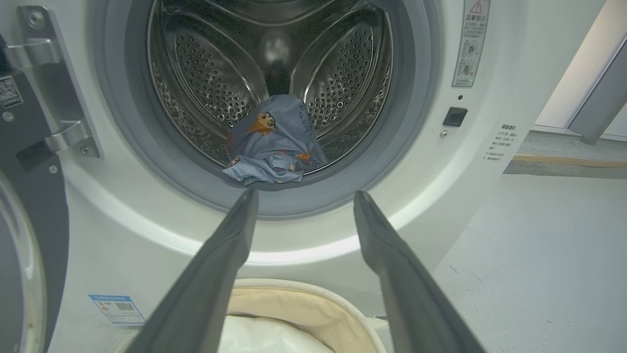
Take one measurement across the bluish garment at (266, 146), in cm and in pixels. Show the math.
Physical span ≈ 14.8 cm
Opposite edges: (231, 161), (311, 128)
Span in the image = sqrt((311 - 231)^2 + (161 - 128)^2) = 87 px
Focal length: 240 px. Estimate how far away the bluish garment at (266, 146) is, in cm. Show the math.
Depth = focal length * physical span / span in the image = 240 * 14.8 / 87 = 40.8 cm
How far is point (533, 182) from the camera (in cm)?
113.2
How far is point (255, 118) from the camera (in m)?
0.418
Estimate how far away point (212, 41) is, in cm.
51.5
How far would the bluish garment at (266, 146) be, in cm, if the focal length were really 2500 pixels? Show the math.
Depth = focal length * physical span / span in the image = 2500 * 14.8 / 87 = 425.3 cm
